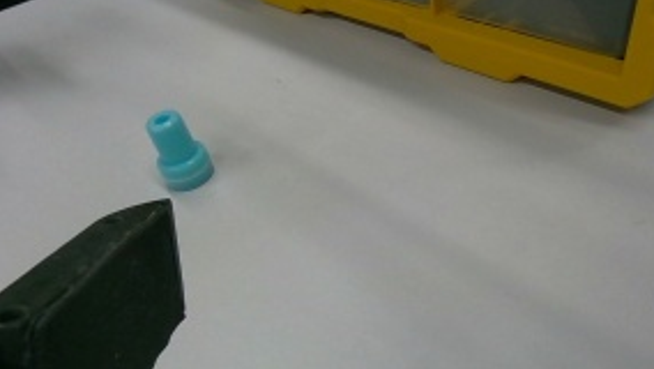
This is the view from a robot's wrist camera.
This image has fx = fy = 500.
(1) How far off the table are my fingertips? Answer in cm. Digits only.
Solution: 8.0
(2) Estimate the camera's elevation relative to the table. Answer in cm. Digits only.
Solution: 16.3
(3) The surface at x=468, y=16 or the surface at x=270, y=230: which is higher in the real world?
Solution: surface at x=468, y=16
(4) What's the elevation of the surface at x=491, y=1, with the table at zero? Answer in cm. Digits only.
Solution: 3.8
